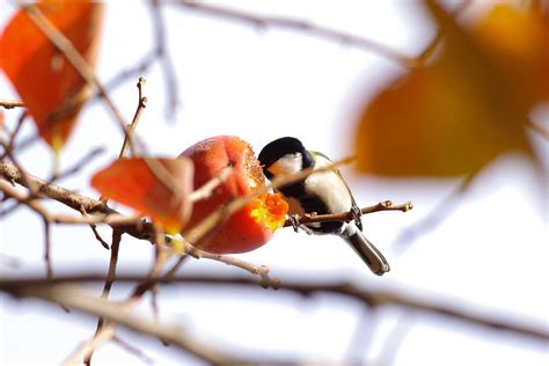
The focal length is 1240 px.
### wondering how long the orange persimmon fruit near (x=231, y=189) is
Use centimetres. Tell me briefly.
Looks like 8.3 centimeters.

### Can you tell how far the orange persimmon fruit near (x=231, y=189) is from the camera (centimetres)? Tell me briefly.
Depth: 84.5 centimeters.

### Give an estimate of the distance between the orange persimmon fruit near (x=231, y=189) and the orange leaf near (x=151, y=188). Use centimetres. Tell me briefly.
11.5 centimeters or so.

